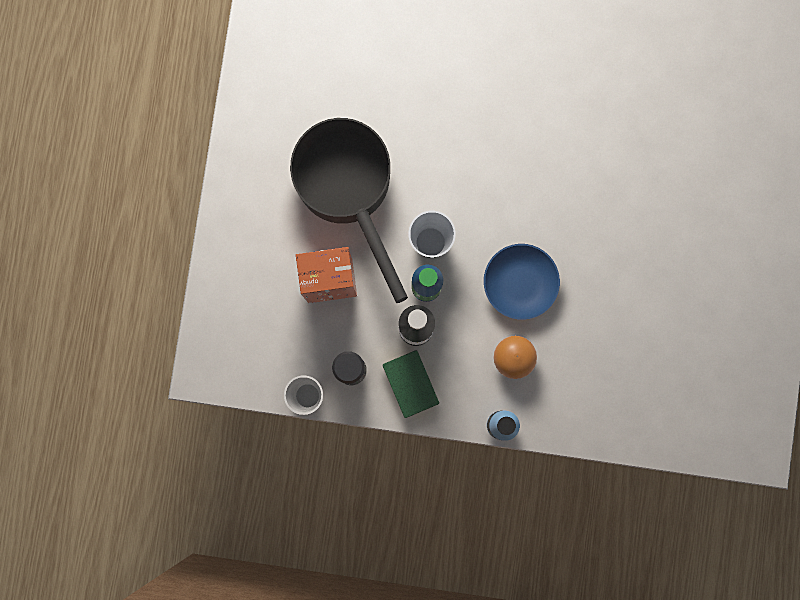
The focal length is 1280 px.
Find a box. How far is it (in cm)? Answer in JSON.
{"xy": [326, 275], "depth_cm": 206.4}
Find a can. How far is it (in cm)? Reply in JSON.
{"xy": [349, 368], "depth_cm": 209.1}
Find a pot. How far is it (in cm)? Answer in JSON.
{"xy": [346, 181], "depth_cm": 225.0}
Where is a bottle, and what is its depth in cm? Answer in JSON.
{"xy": [503, 425], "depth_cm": 208.9}
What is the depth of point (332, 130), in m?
2.235
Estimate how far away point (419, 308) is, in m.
2.076
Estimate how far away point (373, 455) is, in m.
2.856
